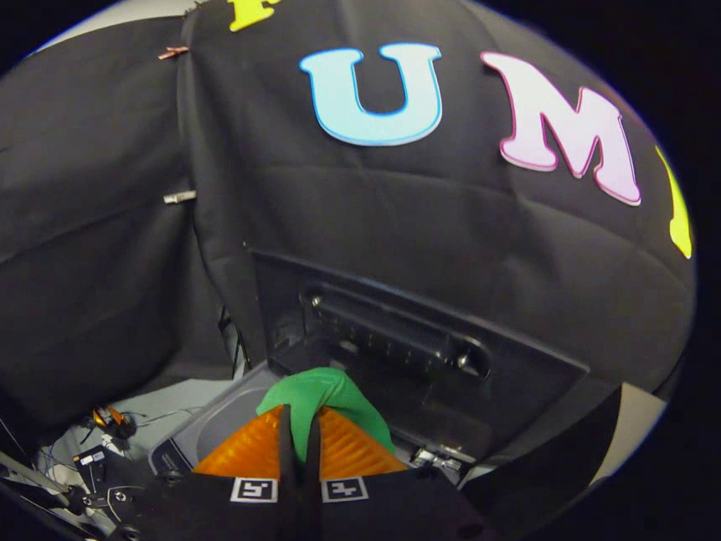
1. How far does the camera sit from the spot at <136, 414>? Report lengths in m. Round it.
The spot at <136, 414> sits about 0.68 m away.
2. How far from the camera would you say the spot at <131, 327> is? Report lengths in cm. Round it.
It's about 69 cm away.
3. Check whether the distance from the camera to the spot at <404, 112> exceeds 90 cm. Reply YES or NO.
NO
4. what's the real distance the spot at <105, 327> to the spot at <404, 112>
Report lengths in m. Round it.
Around 1.10 m.
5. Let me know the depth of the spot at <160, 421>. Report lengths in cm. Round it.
That's 70 cm.
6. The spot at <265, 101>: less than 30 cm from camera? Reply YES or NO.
NO
